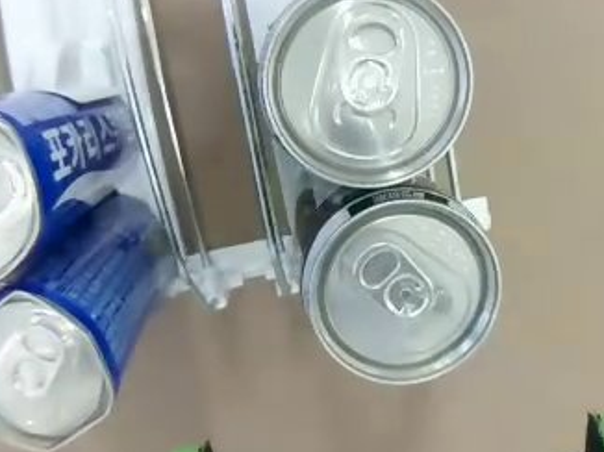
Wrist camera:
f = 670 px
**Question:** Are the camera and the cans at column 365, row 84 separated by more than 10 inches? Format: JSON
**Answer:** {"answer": false}

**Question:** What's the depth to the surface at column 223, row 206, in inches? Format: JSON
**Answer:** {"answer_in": 12.6}

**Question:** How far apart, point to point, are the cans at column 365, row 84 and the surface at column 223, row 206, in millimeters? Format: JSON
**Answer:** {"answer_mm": 161}

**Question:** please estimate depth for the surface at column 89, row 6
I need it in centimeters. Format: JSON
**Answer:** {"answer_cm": 29.2}

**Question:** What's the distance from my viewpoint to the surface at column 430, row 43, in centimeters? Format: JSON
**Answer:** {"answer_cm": 16.8}

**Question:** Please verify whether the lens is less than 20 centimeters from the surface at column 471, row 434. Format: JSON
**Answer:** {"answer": false}

